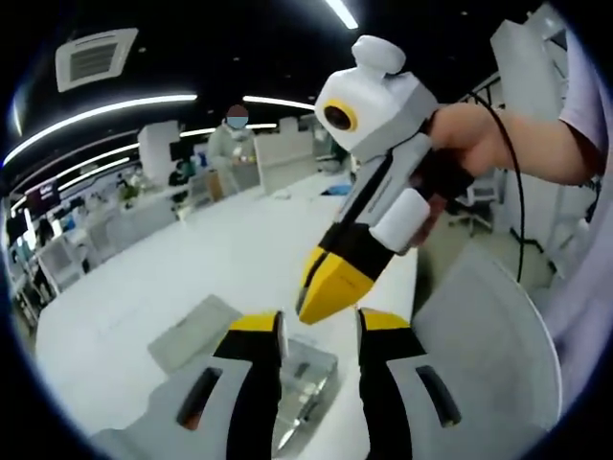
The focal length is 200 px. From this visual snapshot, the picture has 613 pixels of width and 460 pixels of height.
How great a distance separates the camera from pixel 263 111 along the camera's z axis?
4.859 metres

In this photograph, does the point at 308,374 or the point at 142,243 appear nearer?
the point at 308,374

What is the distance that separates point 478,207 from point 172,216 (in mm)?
2838

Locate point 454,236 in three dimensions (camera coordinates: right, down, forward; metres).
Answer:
(1.559, 0.147, 1.888)

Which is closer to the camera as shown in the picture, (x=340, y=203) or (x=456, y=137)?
(x=456, y=137)

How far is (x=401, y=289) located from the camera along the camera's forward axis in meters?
0.364

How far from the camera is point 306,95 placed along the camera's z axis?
16.256 feet

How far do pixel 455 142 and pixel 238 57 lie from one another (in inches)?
160.25

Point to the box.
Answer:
(308, 379)

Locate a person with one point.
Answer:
(235,145)

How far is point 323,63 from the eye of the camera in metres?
3.443

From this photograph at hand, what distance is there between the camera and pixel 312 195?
110.5 centimetres

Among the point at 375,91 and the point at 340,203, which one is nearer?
the point at 375,91

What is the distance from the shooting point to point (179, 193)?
2.577 metres

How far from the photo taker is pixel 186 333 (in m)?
0.230

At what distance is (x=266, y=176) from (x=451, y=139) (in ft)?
3.808

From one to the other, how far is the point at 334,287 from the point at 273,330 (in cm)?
4.1

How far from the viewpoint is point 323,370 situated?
7.62 inches

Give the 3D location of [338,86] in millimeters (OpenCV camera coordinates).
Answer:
(16, -89, 112)
